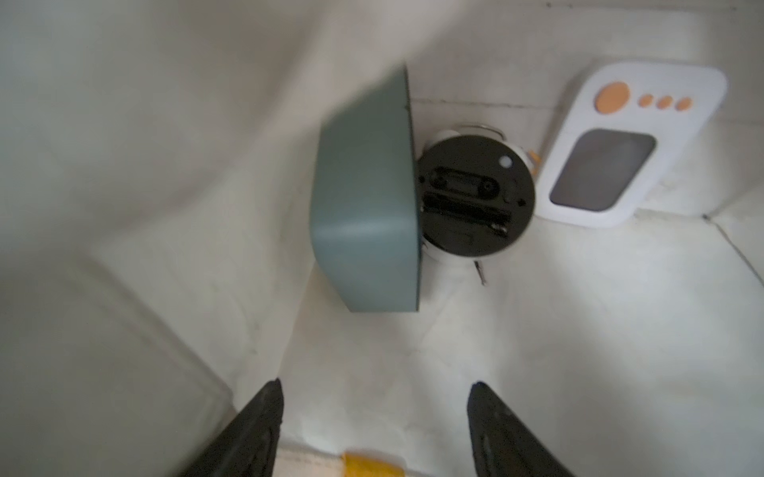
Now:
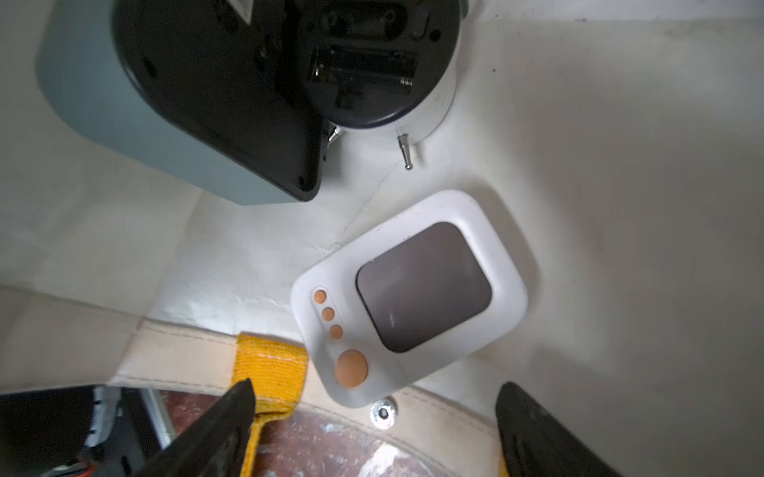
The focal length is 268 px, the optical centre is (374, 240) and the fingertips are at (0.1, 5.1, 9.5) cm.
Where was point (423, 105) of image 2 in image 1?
[512, 246]
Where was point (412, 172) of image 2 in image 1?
[482, 289]
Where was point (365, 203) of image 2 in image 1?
[438, 313]
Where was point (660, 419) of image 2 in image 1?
out of view
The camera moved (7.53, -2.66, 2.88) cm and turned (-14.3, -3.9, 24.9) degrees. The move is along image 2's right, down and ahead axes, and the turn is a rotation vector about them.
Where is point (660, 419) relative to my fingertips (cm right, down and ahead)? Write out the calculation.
In image 1: out of view, so can't triangulate
Depth by eye ≈ 12.5 cm
Right of the camera ≈ 13.4 cm
Down from the camera ≈ 7.8 cm
Offset = (right, down, depth) - fingertips = (13.4, 7.8, 12.5) - (0.1, 5.1, 9.5) = (13.3, 2.7, 3.0) cm
Between the fingers? no
